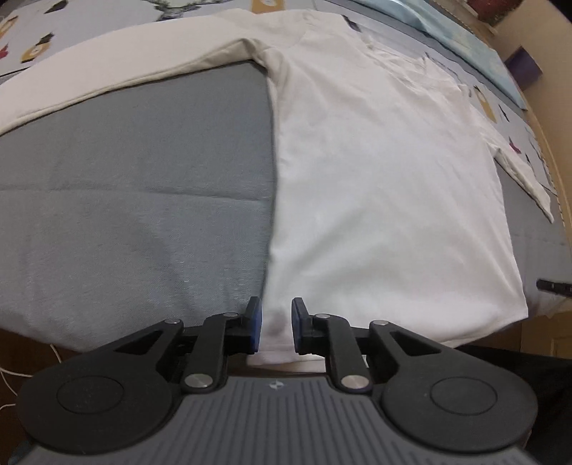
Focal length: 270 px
Prompt: If you stretched a string from pixel (450, 48) straight to pixel (405, 115), how long would it be?
Response: Somewhere around 60.1cm.

Prompt: If you stretched a string from pixel (279, 22) straight to pixel (261, 158), how long would it be?
Response: Somewhere around 27.4cm.

Prompt: If you stretched a string from pixel (371, 248) straight to pixel (338, 456), how long would it be?
Response: Somewhere around 20.8cm.

Prompt: Find how much deeper pixel (261, 158) is than pixel (338, 456) in this image.
Response: My estimate is 19.1cm.

